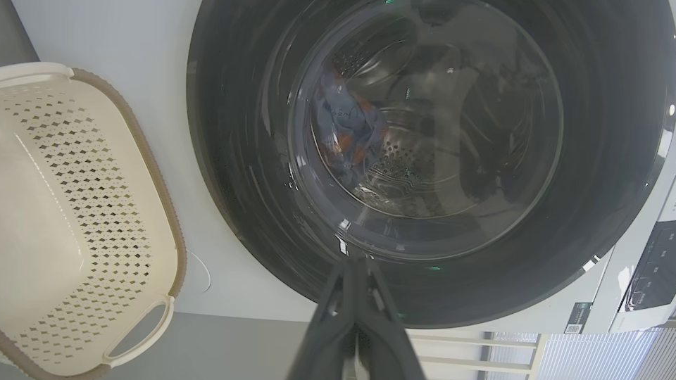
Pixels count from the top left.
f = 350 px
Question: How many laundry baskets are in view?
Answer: One basket

Question: How far from the camera would you say the basket at 55,136 is, in centimeters?
Answer: 41.1 cm

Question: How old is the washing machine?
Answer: The photo doesn't show how old the washing machine is, so I can't tell.

Question: Where along the depth axis is the spot at 435,241, counting from the camera, in centimeters?
Answer: 43.2 cm

Question: Pixel 482,300 and pixel 533,3: which is further from the camera?
Answer: pixel 482,300

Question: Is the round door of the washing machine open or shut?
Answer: Shut

